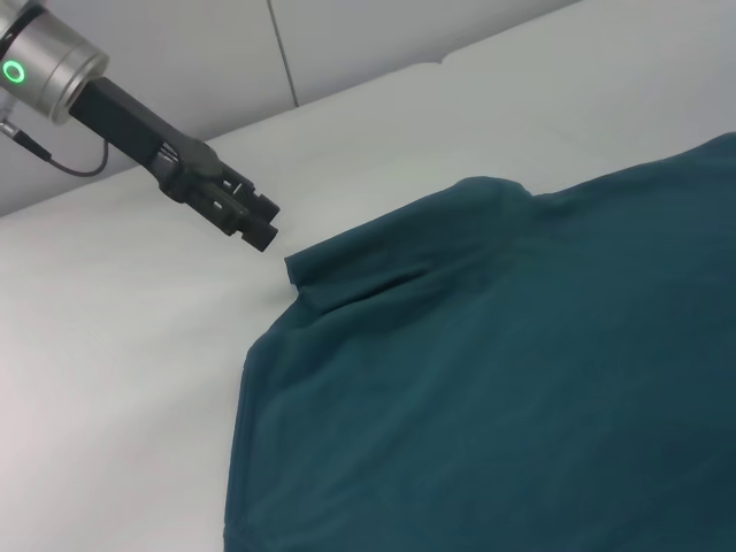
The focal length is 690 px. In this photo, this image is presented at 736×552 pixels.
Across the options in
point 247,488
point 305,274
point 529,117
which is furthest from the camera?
point 529,117

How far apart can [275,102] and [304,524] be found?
0.511m

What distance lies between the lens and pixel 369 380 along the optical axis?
0.435 m

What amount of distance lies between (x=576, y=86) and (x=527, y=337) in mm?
350

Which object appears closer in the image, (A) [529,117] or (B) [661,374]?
(B) [661,374]

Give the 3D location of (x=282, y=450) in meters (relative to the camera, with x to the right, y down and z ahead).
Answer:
(-0.055, 0.101, 0.409)

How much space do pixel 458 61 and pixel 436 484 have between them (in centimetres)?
55.1

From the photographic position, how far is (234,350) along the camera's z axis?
1.592 ft

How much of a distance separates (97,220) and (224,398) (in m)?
0.302

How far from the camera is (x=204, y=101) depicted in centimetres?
72.2

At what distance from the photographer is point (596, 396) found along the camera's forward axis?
39.4 cm

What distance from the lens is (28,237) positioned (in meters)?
0.665

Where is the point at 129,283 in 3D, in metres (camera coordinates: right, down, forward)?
(-0.201, 0.005, 0.573)

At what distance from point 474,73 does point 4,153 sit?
0.484 m

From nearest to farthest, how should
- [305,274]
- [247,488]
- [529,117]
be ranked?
[247,488]
[305,274]
[529,117]

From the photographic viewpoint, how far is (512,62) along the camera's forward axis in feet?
2.487

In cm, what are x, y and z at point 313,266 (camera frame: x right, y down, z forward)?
(-4.5, -0.8, 50.5)

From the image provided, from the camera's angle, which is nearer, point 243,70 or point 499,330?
point 499,330

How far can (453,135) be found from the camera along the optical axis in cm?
66.1

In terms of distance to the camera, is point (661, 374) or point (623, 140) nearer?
point (661, 374)

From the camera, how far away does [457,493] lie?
363 mm

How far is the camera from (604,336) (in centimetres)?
42.7

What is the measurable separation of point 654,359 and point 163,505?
292mm
